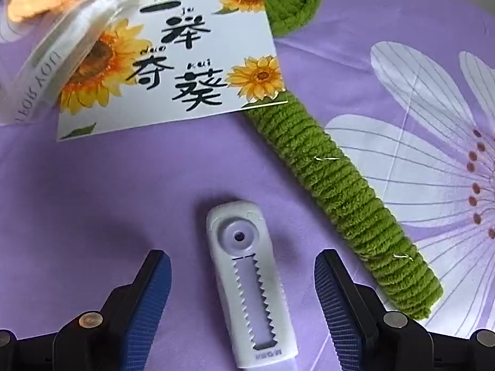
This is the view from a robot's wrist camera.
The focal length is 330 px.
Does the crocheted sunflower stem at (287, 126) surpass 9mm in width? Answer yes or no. yes
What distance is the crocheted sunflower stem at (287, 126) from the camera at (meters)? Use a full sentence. Along the camera's viewing axis, the crocheted sunflower stem at (287, 126) is 0.137m out.
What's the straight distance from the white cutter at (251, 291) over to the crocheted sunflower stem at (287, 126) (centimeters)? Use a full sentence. The distance separating the white cutter at (251, 291) and the crocheted sunflower stem at (287, 126) is roughly 6.9cm.
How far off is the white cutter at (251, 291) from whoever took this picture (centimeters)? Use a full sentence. In this image, the depth of the white cutter at (251, 291) is roughly 11.8cm.
